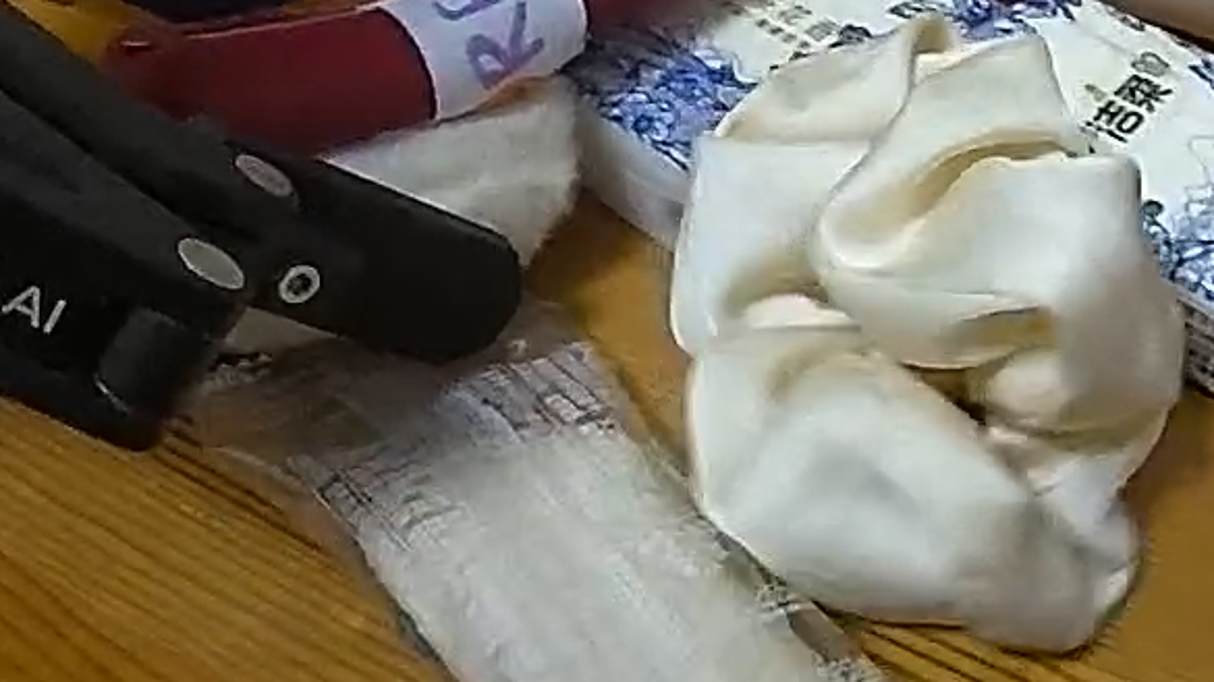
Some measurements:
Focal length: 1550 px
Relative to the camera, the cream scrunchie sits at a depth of 165 millimeters.
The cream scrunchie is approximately 61 millimeters in width.
